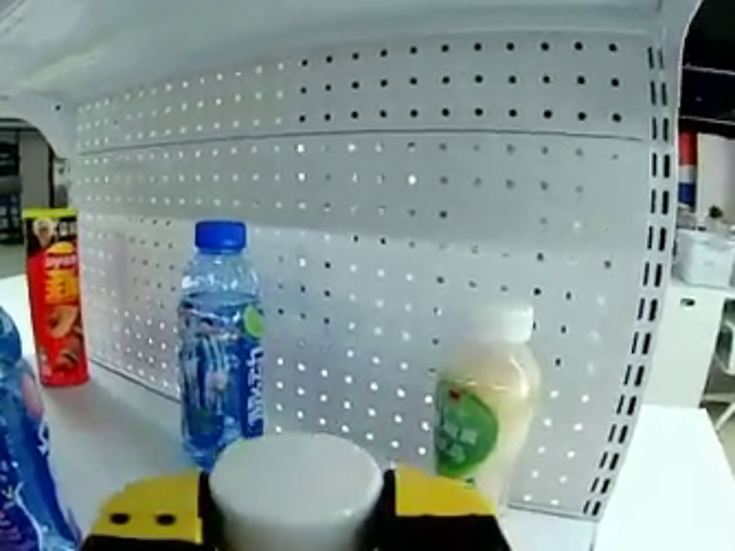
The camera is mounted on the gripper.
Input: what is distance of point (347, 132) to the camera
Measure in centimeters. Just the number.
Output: 35.7
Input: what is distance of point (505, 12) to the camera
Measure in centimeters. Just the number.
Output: 26.1
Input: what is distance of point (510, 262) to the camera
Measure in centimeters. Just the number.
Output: 32.0
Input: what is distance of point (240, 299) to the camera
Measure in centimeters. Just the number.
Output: 33.7
